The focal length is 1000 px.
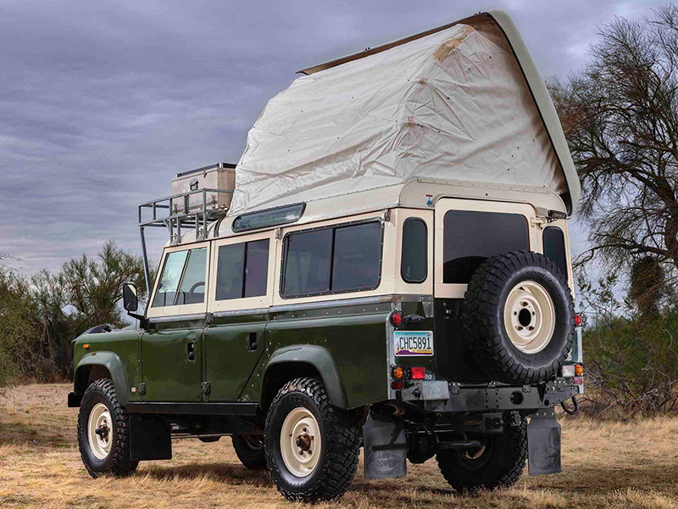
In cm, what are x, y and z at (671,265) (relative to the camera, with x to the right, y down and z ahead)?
(646, 21, 1954)

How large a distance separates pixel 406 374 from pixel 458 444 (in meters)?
1.19

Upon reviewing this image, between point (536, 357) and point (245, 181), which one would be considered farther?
point (245, 181)

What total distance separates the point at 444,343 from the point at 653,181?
566 inches

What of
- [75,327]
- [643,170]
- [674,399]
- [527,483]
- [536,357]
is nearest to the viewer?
[536,357]

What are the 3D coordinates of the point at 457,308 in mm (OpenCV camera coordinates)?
(971, 442, 8259)

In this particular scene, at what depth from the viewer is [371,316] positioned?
7.99 m

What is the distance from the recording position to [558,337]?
8.30 m

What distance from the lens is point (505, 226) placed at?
8810 mm

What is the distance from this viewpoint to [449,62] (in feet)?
29.2

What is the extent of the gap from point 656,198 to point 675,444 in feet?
27.1

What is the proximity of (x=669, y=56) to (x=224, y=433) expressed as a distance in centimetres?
1475

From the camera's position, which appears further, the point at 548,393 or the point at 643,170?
the point at 643,170

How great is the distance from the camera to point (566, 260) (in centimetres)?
941

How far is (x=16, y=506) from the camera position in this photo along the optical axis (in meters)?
8.84

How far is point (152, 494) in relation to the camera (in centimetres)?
974

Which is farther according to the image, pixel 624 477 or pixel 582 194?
pixel 582 194

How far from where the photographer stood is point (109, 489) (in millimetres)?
10106

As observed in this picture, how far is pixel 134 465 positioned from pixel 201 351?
78.8 inches

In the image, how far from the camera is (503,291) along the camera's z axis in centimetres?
795

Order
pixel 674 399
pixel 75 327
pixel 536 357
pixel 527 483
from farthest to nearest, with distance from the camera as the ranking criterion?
pixel 75 327, pixel 674 399, pixel 527 483, pixel 536 357

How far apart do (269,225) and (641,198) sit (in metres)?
13.6

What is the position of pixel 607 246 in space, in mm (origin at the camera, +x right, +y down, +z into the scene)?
(5606, -168, 21032)
